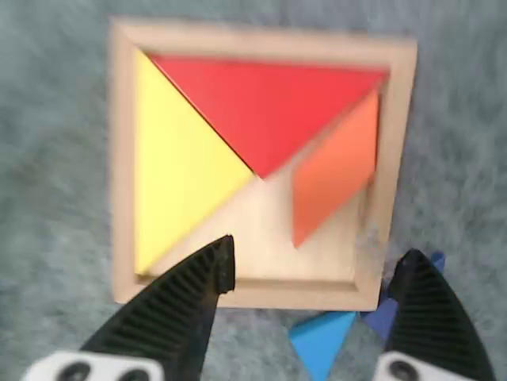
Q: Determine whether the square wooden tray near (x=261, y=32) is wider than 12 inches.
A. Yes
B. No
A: B
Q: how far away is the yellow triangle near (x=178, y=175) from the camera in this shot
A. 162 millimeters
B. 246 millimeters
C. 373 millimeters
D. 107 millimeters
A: A
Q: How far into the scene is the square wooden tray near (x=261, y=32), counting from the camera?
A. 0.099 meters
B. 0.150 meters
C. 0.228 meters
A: B
